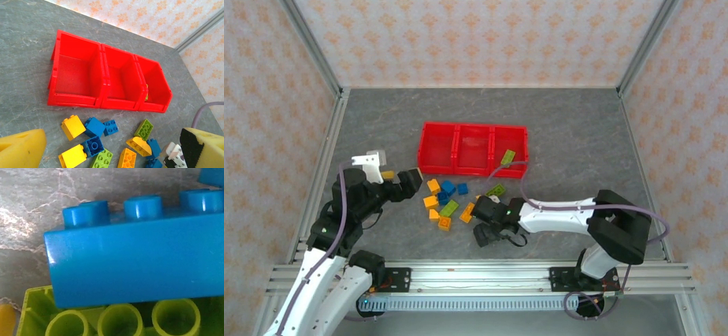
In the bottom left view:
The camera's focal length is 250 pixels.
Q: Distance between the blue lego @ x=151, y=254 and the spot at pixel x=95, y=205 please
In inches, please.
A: 0.8
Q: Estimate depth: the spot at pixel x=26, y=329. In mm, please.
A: 82
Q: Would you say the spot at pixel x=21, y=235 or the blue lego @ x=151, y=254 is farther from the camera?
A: spot at pixel x=21, y=235
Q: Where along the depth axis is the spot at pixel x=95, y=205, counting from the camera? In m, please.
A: 0.064
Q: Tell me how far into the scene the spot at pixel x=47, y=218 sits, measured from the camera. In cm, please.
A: 8.9
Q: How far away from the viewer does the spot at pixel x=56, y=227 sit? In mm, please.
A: 90
